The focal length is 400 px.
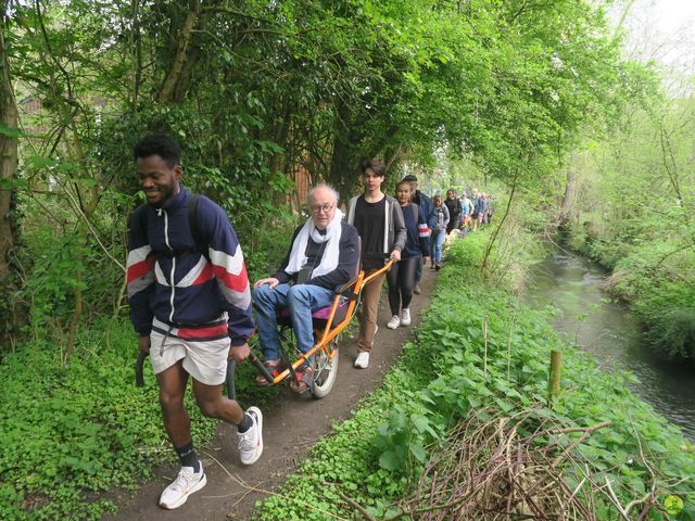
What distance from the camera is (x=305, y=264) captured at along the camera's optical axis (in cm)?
360

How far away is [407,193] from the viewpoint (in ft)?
19.6

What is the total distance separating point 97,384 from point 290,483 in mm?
2046

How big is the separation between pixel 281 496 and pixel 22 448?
1777 mm

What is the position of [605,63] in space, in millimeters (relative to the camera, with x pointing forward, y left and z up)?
(8555, -5476, 4185)

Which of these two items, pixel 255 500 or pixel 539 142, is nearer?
pixel 255 500

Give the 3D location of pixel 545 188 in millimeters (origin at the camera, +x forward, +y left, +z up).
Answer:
(10719, -5272, 1921)

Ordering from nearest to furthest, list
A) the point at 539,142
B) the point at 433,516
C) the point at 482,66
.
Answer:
1. the point at 433,516
2. the point at 482,66
3. the point at 539,142

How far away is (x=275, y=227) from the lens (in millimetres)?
7297

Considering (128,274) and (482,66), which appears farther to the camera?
(482,66)

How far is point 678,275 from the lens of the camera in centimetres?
1050

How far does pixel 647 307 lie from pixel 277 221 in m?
9.81

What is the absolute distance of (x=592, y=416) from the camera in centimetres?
315

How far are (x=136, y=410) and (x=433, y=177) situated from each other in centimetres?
1548

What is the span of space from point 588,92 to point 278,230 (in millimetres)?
7141

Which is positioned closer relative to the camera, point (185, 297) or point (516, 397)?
point (185, 297)

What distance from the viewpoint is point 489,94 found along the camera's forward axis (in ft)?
23.5

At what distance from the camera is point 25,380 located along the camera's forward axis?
346 cm

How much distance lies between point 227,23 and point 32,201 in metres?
2.72

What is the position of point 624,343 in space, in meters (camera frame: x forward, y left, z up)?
(9.59, -6.60, -1.98)

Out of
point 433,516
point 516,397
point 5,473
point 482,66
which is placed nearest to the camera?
point 433,516

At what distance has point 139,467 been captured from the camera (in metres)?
2.72

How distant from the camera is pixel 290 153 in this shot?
7184 millimetres
